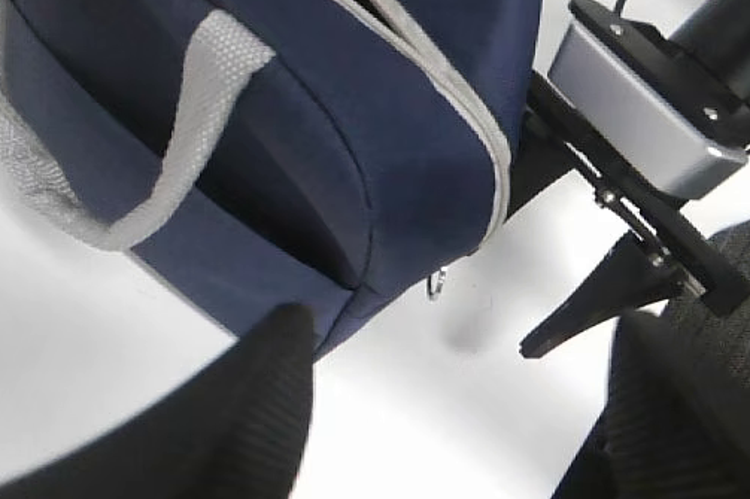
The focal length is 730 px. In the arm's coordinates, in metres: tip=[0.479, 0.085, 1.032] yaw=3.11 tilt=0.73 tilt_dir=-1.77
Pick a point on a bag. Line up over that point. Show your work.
Bag: at (300, 27)
Spot straight below the gripper: (381, 440)
Offset right in the image ≈ -0.037 m
Offset up in the image ≈ 0.100 m
Image right, in the arm's axes = (cos(yaw), sin(yaw)) = (cos(3.11), sin(3.11)) = (-1.000, 0.032)
Image up, in the arm's axes = (-sin(yaw), cos(yaw)) = (-0.032, -1.000)
Move = offset right × image right + offset up × image up = -0.037 × (-1.000, 0.032) + 0.100 × (-0.032, -1.000) = (0.034, -0.101) m
Goal = tip + move = (0.479, 0.085) + (0.034, -0.101) = (0.513, -0.016) m
Distance to move = √(0.034² + (-0.101)²) = 0.107 m
Lined up already (within 0.02 m)? 0.107 ≥ 0.02, so no
